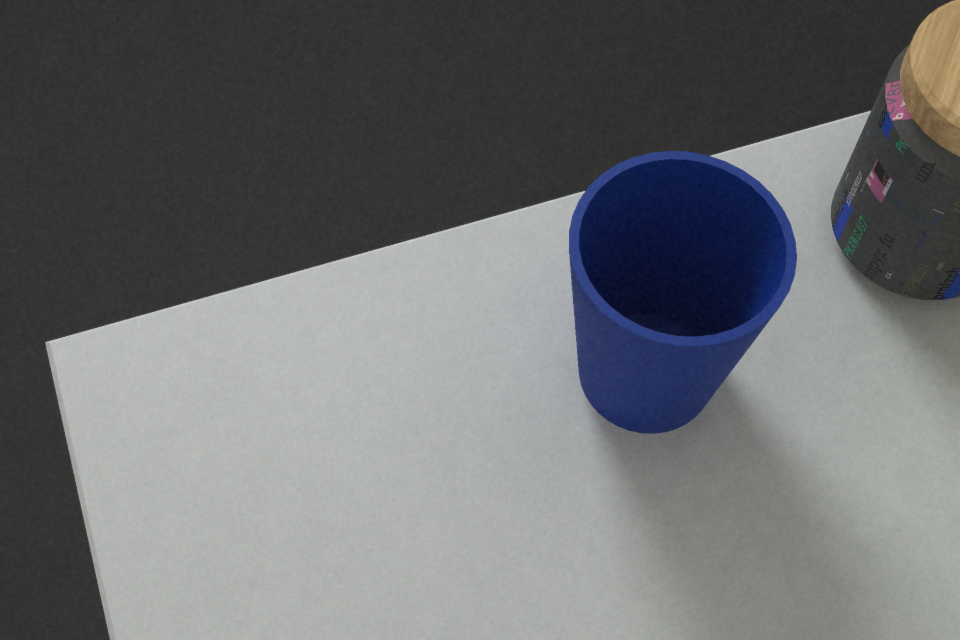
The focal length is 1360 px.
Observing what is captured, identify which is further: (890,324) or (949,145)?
(890,324)

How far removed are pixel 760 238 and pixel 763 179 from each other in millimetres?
101

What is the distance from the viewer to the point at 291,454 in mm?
450

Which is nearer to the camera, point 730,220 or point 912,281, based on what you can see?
point 730,220

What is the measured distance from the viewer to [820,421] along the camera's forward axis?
0.459 m

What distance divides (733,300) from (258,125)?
1011 mm

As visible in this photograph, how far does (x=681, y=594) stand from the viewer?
430 mm

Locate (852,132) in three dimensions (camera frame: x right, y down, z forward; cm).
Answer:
(14.1, -7.1, 51.7)

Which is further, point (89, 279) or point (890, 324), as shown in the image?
point (89, 279)

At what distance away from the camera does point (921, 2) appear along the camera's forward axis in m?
1.476

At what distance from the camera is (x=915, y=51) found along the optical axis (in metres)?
0.414

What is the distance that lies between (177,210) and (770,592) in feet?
3.276

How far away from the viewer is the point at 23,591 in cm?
114.7

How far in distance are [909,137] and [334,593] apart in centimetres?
22.8

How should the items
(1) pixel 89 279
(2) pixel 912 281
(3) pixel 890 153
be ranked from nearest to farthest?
(3) pixel 890 153 < (2) pixel 912 281 < (1) pixel 89 279

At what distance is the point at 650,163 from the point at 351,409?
0.132 meters

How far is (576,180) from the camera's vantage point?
1.357 m

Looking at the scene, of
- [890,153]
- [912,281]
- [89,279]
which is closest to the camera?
[890,153]

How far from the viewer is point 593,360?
422mm

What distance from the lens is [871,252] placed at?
46.8 centimetres

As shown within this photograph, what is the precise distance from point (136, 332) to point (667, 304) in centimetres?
18.3

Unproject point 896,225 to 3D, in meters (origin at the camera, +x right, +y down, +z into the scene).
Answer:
(0.137, -0.031, 0.448)

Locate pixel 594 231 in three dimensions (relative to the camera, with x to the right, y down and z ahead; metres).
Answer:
(0.035, -0.027, 0.416)
